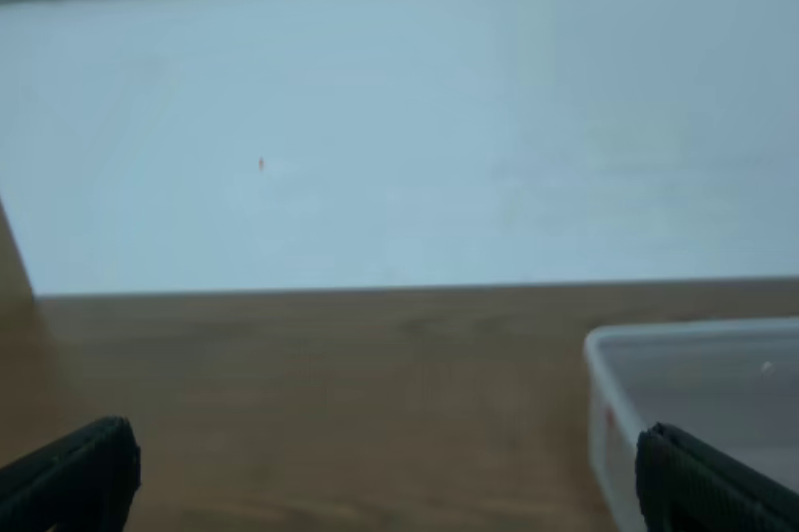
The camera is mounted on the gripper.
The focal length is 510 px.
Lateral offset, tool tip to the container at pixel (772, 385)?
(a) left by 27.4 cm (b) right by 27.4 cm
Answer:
b
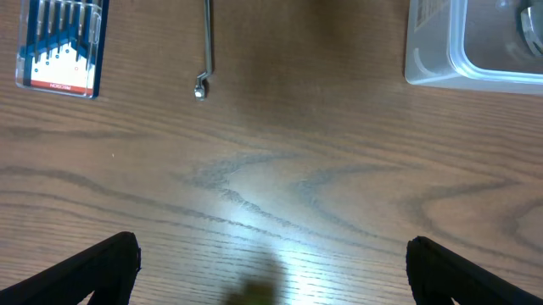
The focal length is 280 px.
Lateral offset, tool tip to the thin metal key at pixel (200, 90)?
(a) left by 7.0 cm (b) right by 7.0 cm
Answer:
a
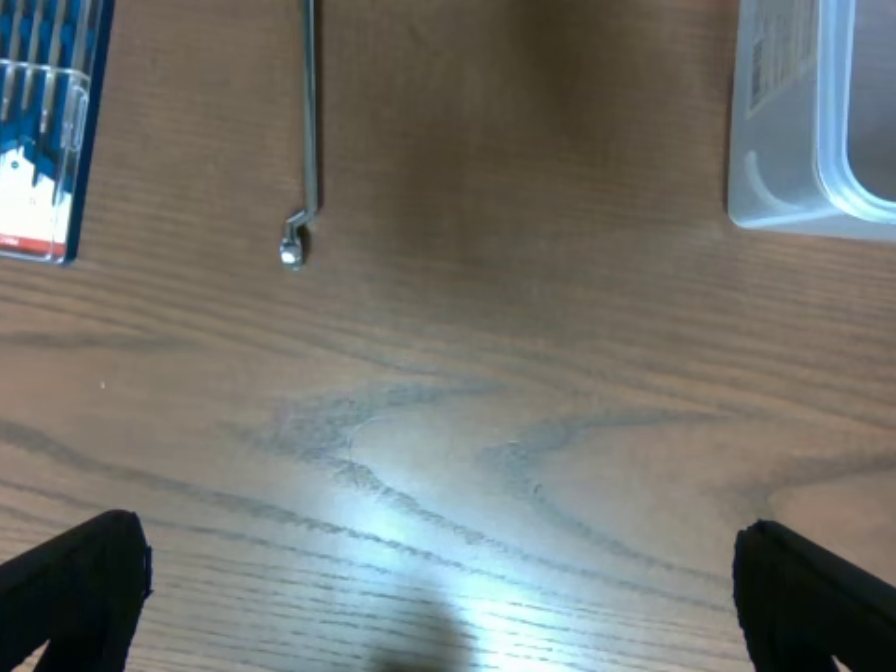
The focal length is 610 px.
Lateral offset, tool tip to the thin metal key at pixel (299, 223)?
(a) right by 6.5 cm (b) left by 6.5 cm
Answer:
b
